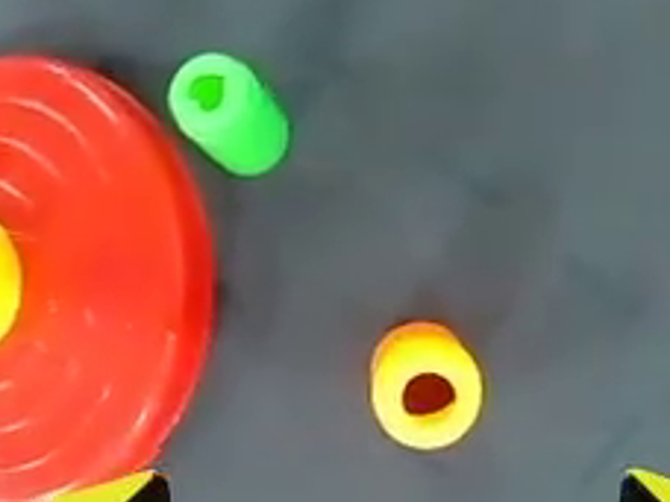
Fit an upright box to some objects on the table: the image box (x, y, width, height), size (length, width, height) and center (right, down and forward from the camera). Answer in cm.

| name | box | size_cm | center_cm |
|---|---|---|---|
| orange cylinder | [370, 320, 112, 129] | [2.8, 2.6, 5.3] | [2.5, 3.6, 17.6] |
| green cylinder | [168, 53, 120, 123] | [2.7, 2.5, 5.1] | [-3.0, -4.0, 18.7] |

